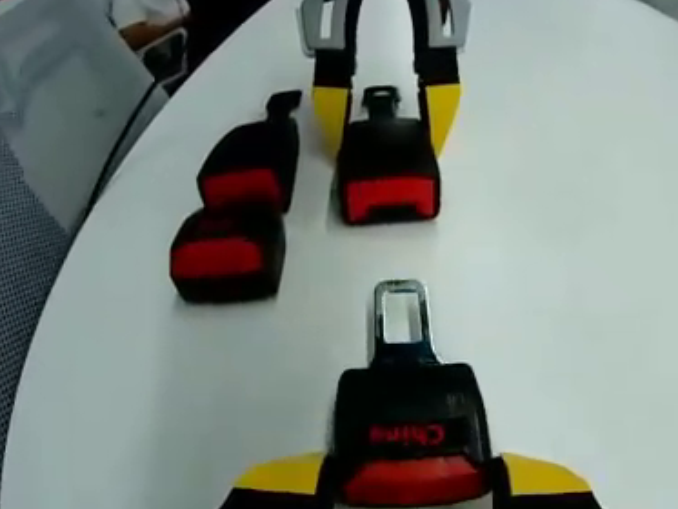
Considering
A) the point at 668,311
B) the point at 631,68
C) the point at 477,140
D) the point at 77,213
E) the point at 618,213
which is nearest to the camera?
the point at 668,311

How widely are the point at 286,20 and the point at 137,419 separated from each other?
57.4 centimetres

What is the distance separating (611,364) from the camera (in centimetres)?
13.0

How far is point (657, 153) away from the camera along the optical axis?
22.3 centimetres

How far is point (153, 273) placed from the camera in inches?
7.91

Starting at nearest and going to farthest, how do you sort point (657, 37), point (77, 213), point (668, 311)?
point (668, 311)
point (77, 213)
point (657, 37)

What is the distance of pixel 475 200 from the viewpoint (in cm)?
20.4

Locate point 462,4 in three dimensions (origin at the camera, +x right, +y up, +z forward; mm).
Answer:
(66, 149, 184)

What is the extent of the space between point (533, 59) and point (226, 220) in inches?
14.57

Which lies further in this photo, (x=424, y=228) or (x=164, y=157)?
(x=164, y=157)

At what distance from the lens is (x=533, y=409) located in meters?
0.126

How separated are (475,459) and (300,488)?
0.162 ft

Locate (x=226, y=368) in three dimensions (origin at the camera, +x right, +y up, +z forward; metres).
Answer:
(-0.050, -0.048, 0.158)

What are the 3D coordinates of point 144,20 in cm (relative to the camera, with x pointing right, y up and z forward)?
(-104.3, 117.7, 152.2)

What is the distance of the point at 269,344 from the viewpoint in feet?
0.535

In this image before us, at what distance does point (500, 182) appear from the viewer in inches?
8.35

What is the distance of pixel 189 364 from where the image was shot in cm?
16.1

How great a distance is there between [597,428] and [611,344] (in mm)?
41

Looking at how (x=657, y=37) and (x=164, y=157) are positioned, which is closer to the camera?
(x=164, y=157)

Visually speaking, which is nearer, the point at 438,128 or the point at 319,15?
the point at 319,15

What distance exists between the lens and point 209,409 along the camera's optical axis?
146mm

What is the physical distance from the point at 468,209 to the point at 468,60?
9.12 inches

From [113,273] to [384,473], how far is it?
0.194 m
